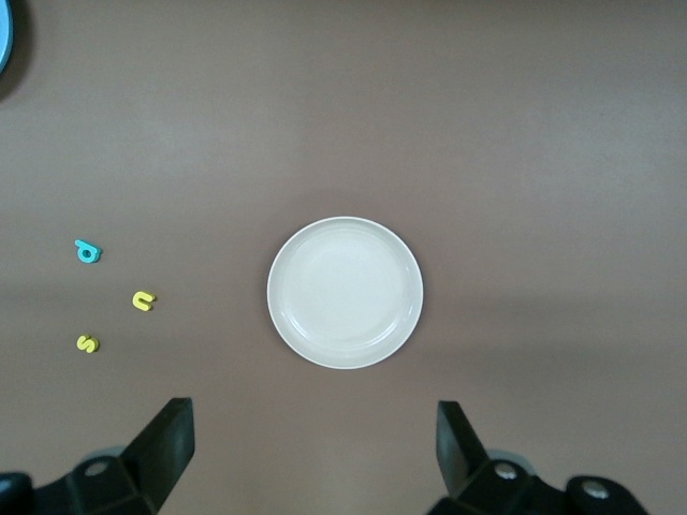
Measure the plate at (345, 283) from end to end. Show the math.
Physical size ≈ 19.8 cm
Opposite edges: (267, 292), (422, 292)
Size in the image = 422 − 267 = 155 px
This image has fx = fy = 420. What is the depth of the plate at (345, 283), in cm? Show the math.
Depth = focal length × physical size / size in the image = 420 × 19.8 / 155 = 53.7 cm
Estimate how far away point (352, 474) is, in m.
0.584
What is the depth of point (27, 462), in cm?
59.5
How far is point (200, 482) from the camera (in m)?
0.593
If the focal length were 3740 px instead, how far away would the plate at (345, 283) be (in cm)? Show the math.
Depth = focal length × physical size / size in the image = 3740 × 19.8 / 155 = 477.8 cm
